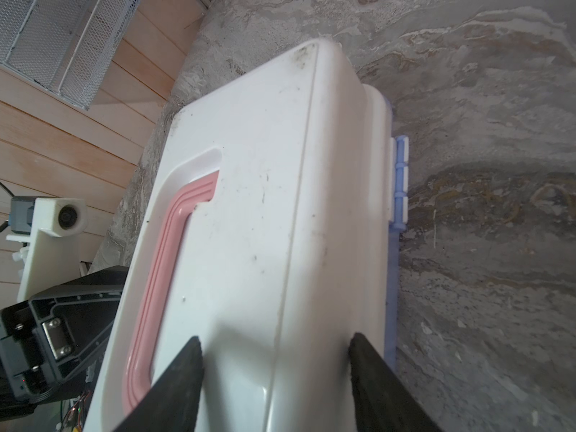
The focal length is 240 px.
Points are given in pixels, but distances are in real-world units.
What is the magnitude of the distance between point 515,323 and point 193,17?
0.832m

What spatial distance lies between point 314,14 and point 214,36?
0.287 meters

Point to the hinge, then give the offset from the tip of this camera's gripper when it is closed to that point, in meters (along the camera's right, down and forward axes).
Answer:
[400,179], offset (0.069, -0.068, 0.041)

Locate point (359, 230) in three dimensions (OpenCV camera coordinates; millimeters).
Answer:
(30, 6, 108)

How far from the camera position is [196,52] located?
54.2cm

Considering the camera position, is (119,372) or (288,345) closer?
(288,345)

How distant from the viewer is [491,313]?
0.491ft

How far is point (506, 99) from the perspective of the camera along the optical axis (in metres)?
0.176

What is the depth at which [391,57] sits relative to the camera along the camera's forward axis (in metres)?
0.238

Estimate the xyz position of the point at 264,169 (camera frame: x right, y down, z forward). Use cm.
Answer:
(-1.1, -1.9, 10.4)

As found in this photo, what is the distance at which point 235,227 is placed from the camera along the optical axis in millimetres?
104

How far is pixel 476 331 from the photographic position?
0.151 meters

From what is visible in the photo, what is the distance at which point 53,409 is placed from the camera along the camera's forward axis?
42.3 centimetres

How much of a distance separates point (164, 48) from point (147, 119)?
0.579ft

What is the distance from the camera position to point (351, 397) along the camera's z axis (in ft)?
0.307

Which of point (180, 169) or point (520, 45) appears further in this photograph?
point (520, 45)

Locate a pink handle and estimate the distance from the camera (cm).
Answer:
[163,262], 13.9 cm

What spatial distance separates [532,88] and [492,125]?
1.14 inches
